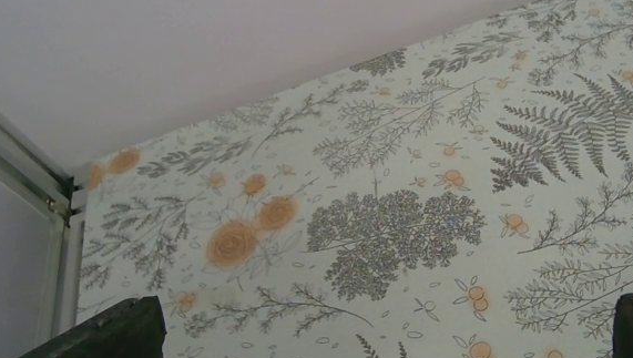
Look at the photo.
Prompt: Quick sanity check: the spot at pixel (7, 147) more than 19 centimetres out from the camera?
Response: yes

Prompt: Quick one: depth of the spot at pixel (120, 50)? Tell me briefly.
Response: Maybe 43.3 centimetres.

Prompt: If I'm looking through this camera, how far away is the spot at pixel (600, 268)? Tell me briefly.
Response: Roughly 29.1 centimetres from the viewpoint.

Prompt: Which sits in front relative to the camera, the spot at pixel (183, 13) or the spot at pixel (545, 233)? Answer in a sentence.
Response: The spot at pixel (545, 233) is nearer the lens.

